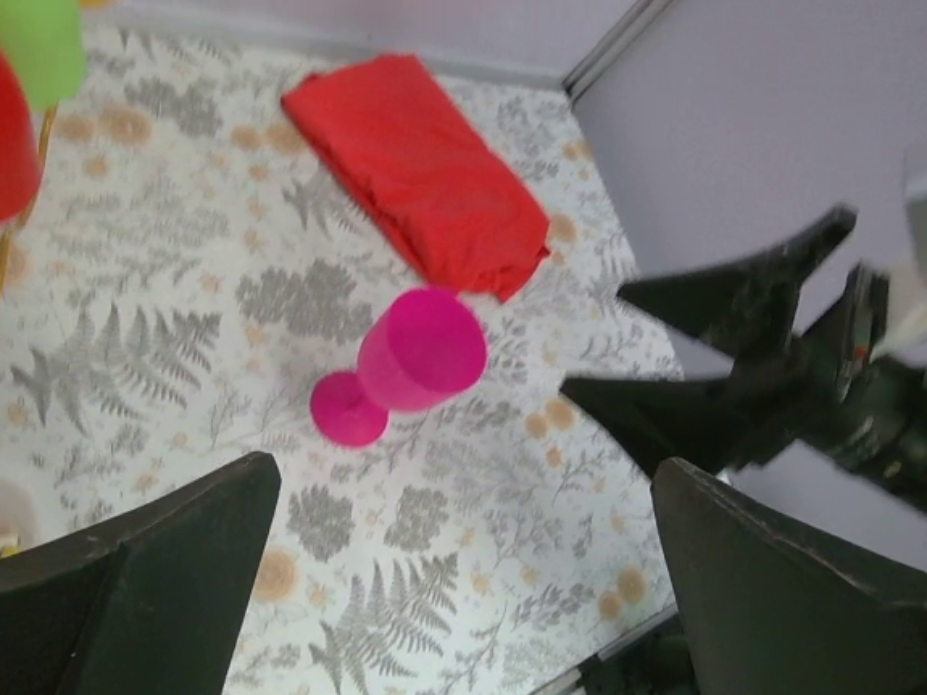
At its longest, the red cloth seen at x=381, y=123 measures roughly 12.0 inches.
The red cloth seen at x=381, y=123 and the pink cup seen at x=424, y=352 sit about 14.1 inches from each other.
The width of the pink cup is 2.7 inches.
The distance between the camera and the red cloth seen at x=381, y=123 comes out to 26.6 inches.
